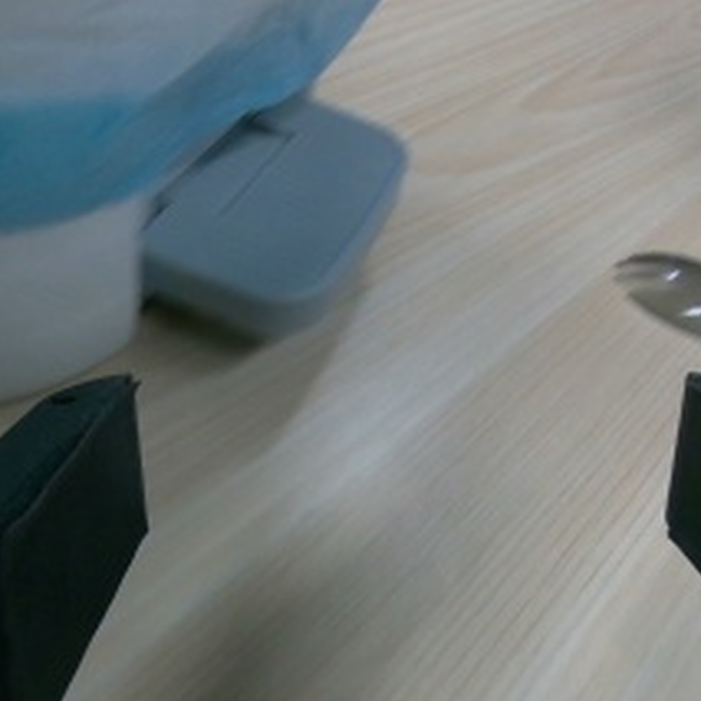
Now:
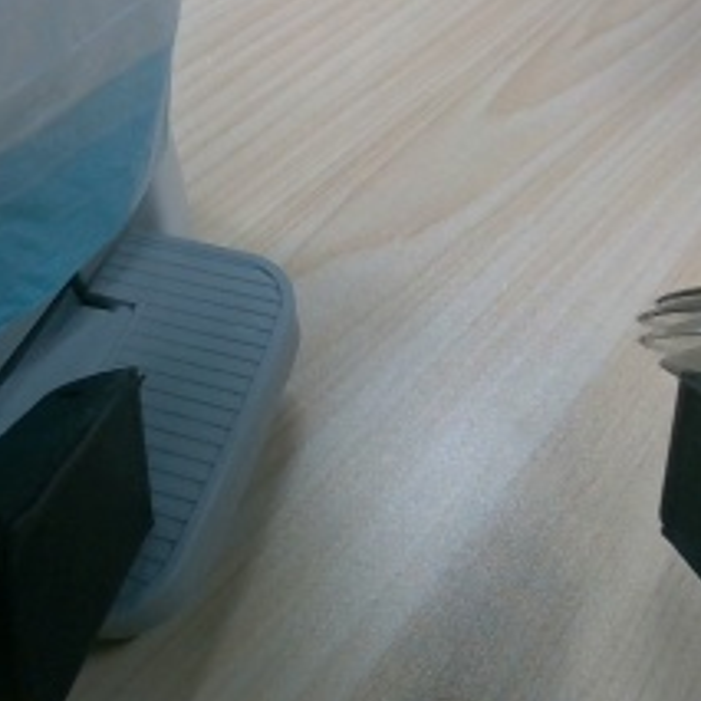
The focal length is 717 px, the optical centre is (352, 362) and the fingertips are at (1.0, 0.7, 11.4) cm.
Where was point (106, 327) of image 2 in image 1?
[267, 148]
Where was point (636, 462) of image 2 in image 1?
[604, 348]
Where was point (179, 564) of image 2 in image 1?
[319, 286]
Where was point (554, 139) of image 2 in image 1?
[569, 137]
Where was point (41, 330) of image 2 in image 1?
[226, 138]
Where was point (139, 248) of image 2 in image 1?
[301, 106]
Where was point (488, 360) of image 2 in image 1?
[510, 264]
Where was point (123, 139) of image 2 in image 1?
[360, 10]
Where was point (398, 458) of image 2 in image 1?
[437, 313]
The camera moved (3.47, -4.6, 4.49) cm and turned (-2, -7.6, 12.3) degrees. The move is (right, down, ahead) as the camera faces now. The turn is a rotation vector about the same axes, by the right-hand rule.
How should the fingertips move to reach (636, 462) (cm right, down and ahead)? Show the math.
Same point in image 1: (604, 348)
Lens distortion: small
With the camera's turn undone = (604, 348) rotated by (2, 7.6, -12.3) degrees = (705, 254)
Disparity in y = 254 - 462 = -208 px
Pixels from centre = 254 - 362 = -108 px
Depth = (focal length · move down - pixels from centre · move ahead) / disparity = (717 · (-4.6) - (-108) · 4.49) / (-208) = (-3298.2 - (-484.92)) / (-208) = -2813.28 / (-208) = 13.5 cm
Right of the camera = (x - centre x) · depth / focal length = (636 - 352) · 13.5 / 717 = 5.3 cm
Down from the camera = (y - centre y) · depth / focal length = (462 - 362) · 13.5 / 717 = 1.9 cm
From the fingertips = (right, down, depth) - fingertips = (5.3, 1.9, 13.5) - (1.0, 0.7, 11.4) = (4.3, 1.2, 2.1) cm
Would closing now pinch that exact spot? no
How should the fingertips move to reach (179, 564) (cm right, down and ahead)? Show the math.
Same point in image 1: (319, 286)
Lens distortion: small
With the camera's turn undone = (319, 286) rotated by (2, 7.6, -12.3) degrees = (395, 259)
Disparity in y = 259 - 564 = -305 px
Pixels from centre = 259 - 362 = -103 px
Depth = (focal length · move down - pixels from centre · move ahead) / disparity = (717 · (-4.6) - (-103) · 4.49) / (-305) = (-3298.2 - (-462.47)) / (-305) = -2835.73 / (-305) = 9.3 cm
Right of the camera = (x - centre x) · depth / focal length = (179 - 352) · 9.3 / 717 = -2.2 cm
Down from the camera = (y - centre y) · depth / focal length = (564 - 362) · 9.3 / 717 = 2.6 cm
From the fingertips = (right, down, depth) - fingertips = (-2.2, 2.6, 9.3) - (1.0, 0.7, 11.4) = (-3.2, 1.9, -2.1) cm
Would closing now pinch that exact spot? maybe
